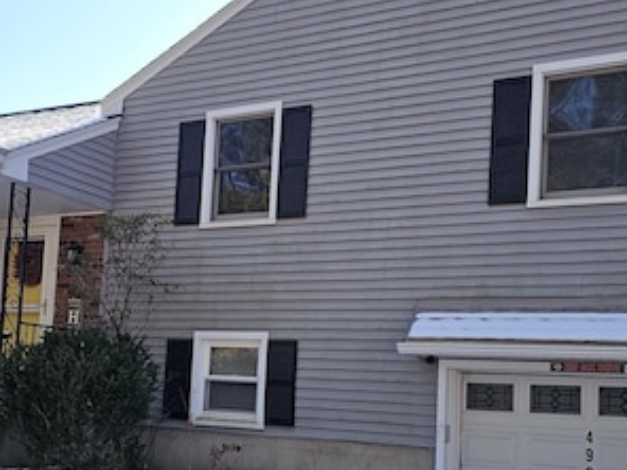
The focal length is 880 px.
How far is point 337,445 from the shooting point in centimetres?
897

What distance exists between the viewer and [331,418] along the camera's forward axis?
9070 millimetres

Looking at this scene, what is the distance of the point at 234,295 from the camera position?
389 inches

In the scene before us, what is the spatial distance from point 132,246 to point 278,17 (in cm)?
315

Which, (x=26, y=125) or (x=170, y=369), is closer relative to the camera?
(x=170, y=369)

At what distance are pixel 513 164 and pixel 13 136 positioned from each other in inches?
247

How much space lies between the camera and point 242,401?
381 inches

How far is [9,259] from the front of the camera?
35.2ft

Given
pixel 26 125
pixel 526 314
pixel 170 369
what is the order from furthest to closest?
pixel 26 125
pixel 170 369
pixel 526 314

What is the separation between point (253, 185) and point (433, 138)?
219 centimetres

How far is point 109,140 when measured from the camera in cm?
1089

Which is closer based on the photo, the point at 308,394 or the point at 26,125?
the point at 308,394

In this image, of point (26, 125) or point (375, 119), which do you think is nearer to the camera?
point (375, 119)

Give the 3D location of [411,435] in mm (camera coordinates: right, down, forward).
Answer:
(979, 2001, 8662)

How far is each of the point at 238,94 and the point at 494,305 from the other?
4.01 meters

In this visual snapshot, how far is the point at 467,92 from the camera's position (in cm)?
919

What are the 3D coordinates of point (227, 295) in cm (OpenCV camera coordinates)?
(-98, 69, 989)

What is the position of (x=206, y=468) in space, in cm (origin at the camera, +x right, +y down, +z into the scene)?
(-119, 261, 950)

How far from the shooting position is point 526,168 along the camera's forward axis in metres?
8.68

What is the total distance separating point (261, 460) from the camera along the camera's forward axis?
30.5ft

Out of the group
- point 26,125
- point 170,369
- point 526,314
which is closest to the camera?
point 526,314

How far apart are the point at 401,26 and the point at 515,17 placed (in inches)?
47.7

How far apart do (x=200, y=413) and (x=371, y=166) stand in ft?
11.0
